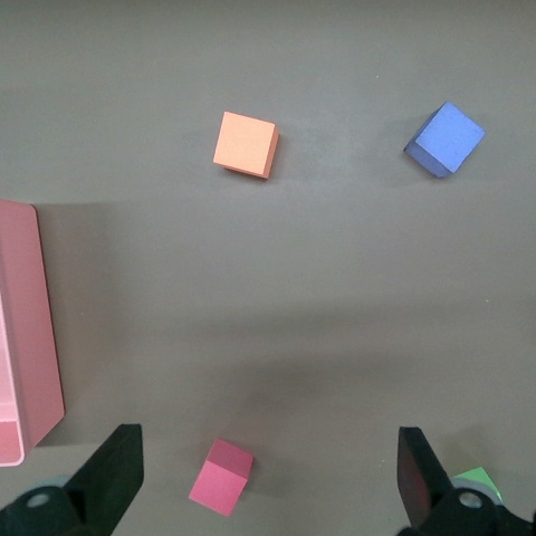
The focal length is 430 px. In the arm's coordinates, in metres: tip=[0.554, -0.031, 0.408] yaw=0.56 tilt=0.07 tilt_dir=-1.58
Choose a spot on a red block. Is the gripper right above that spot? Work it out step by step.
Red block: at (220, 477)
Where the gripper would land: (303, 274)
Error right in the image ~ -0.110 m
Error up in the image ~ -0.252 m
Image right, in the arm's axes = (cos(yaw), sin(yaw)) = (cos(0.56), sin(0.56)) = (0.847, 0.531)
Image up, in the arm's axes = (-sin(yaw), cos(yaw)) = (-0.531, 0.847)
Move = error right * image right + error up * image up = -0.110 * (0.847, 0.531) + (-0.252) * (-0.531, 0.847) = (0.041, -0.272) m
New position = tip + move = (0.554, -0.031) + (0.041, -0.272) = (0.595, -0.303) m
Length of the move = sqrt(0.041**2 + (-0.272)**2) = 0.275 m
Lined up (within 0.02 m)? 0.275 >= 0.02, so no
